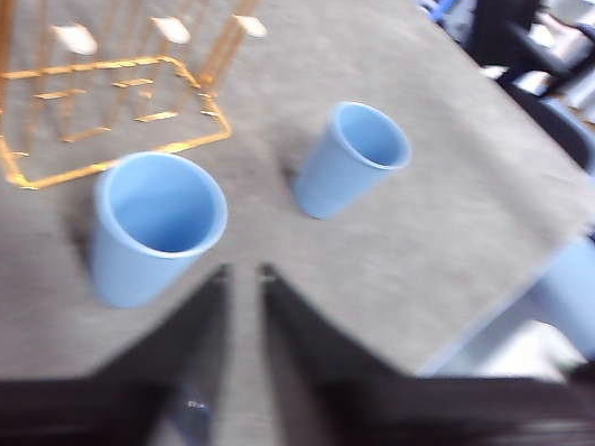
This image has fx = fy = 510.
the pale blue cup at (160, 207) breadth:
4.3 inches
